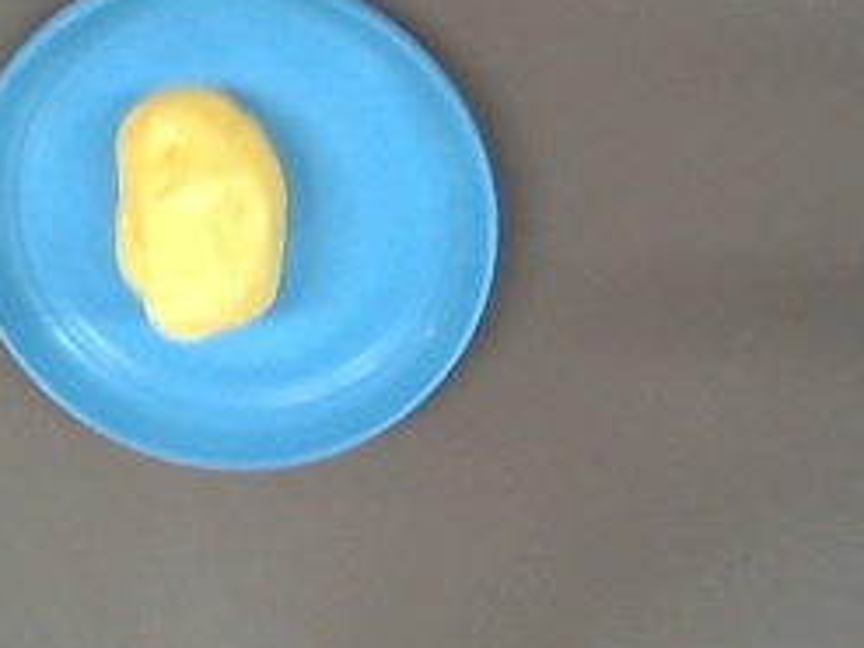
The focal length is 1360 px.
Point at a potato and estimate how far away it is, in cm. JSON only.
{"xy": [201, 211], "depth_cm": 46.8}
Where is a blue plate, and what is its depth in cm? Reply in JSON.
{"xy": [397, 281], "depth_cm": 51.7}
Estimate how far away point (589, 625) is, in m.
0.584
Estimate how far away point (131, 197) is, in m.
0.475
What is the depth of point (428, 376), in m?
0.521
